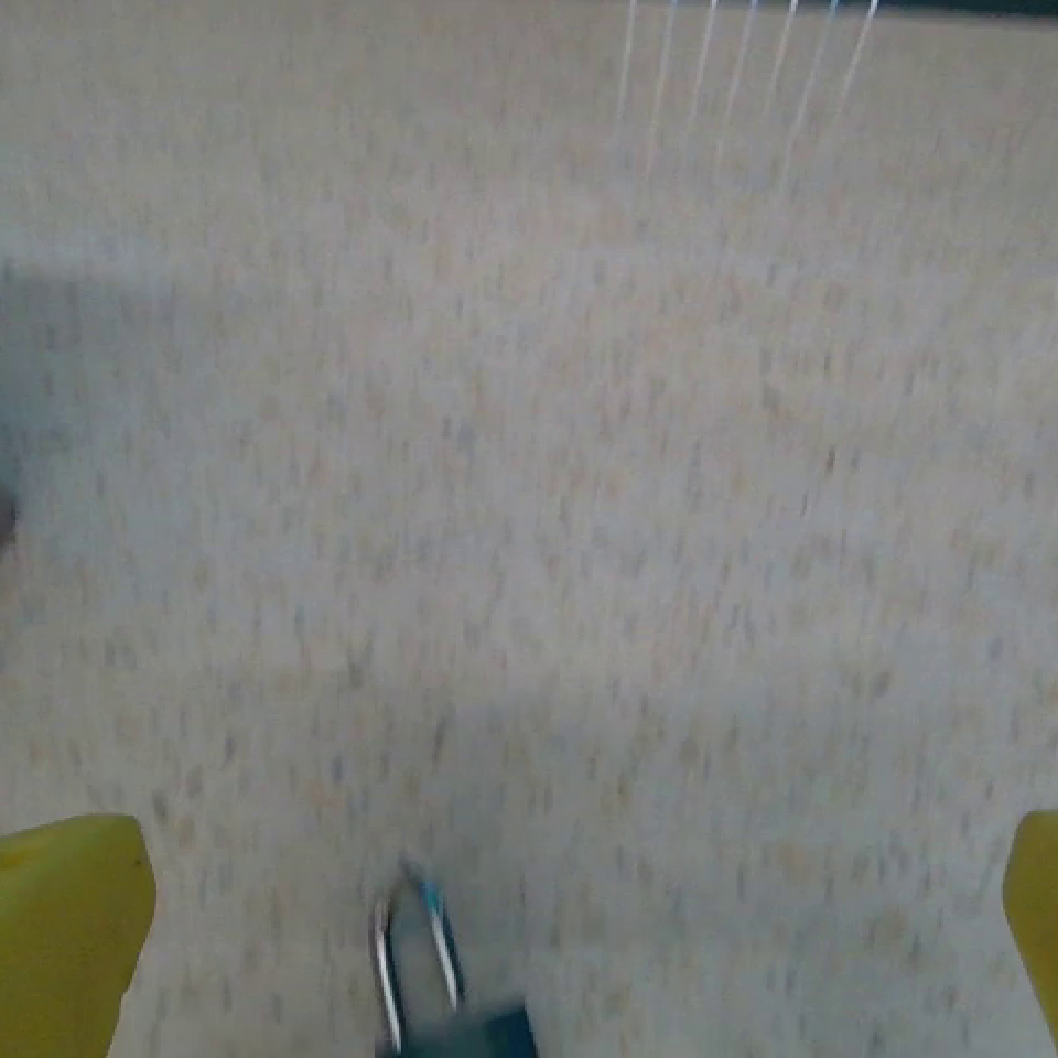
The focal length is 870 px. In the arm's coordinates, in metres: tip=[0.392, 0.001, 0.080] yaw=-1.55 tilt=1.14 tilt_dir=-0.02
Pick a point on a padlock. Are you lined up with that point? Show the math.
Padlock: pixel (422, 979)
Spot straight below the gripper: (543, 992)
Offset right in the picture ≈ -0.021 m
Offset up in the picture ≈ 0.002 m
Picture right, in the arm's axes = (cos(yaw), sin(yaw)) = (cos(-1.55), sin(-1.55)) = (0.021, -1.000)
Picture up, in the arm's axes = (-sin(yaw), cos(yaw)) = (1.000, 0.021)
Move = offset right · picture right + offset up · picture up = -0.021 · (0.021, -1.000) + 0.002 · (1.000, 0.021) = (0.002, 0.021) m
New position = tip + move = (0.392, 0.001) + (0.002, 0.021) = (0.394, 0.022) m
Length of the move = √(0.002² + 0.021²) = 0.021 m
Lined up (within 0.02 m)? 0.021 ≥ 0.02, so no
